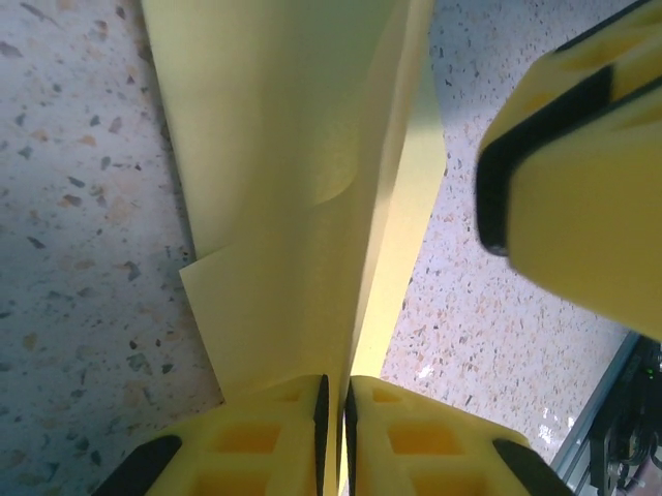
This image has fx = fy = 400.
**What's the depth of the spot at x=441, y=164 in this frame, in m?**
Roughly 0.142 m from the viewpoint.

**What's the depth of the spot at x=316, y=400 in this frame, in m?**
Roughly 0.076 m from the viewpoint.

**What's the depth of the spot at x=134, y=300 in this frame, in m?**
Roughly 0.077 m from the viewpoint.

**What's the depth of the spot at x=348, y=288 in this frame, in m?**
Roughly 0.116 m from the viewpoint.

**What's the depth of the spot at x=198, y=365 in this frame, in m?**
Roughly 0.086 m from the viewpoint.

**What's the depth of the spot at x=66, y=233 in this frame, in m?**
Roughly 0.068 m from the viewpoint.

